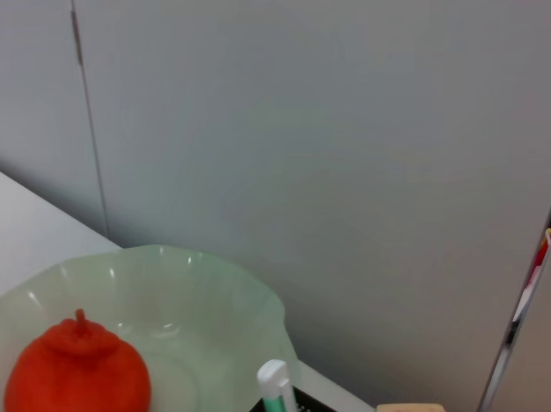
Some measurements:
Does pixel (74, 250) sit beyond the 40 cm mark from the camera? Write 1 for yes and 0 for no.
1
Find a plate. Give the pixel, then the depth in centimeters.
(213, 304), 41.0 cm
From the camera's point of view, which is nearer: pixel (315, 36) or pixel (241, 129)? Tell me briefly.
Closer: pixel (315, 36)
